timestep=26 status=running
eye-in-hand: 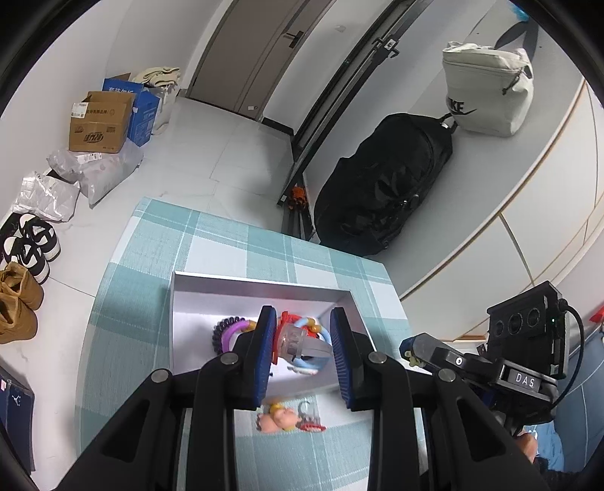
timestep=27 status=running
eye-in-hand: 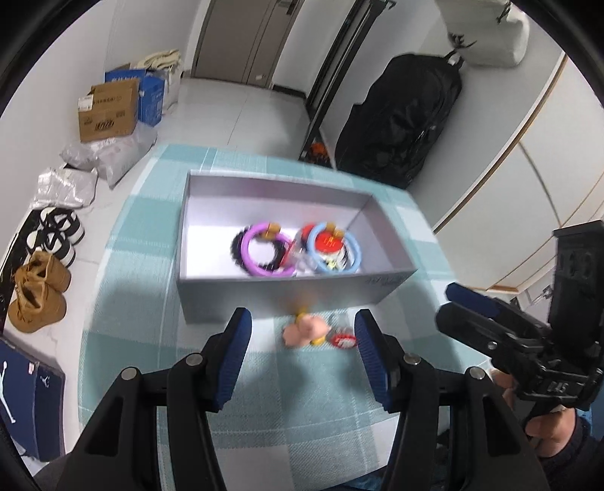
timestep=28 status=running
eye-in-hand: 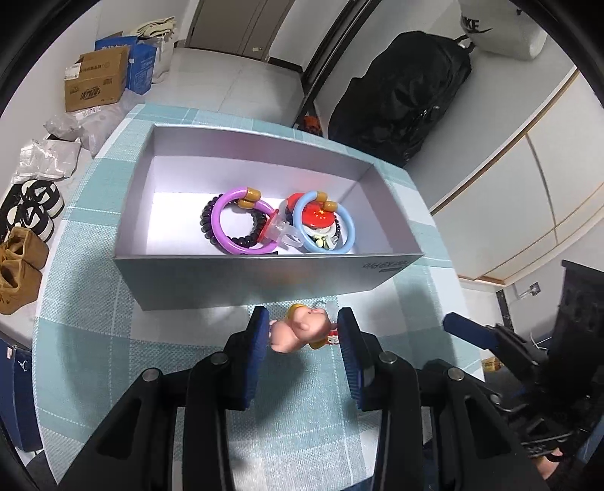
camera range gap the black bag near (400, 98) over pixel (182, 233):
22.5 cm.
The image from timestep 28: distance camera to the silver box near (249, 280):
11.0 cm.
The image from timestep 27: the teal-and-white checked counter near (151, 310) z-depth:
14.5 cm.
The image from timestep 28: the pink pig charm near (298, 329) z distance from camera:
11.4 cm.
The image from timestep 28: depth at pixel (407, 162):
53.3 cm.
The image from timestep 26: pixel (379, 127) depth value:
54.8 cm.
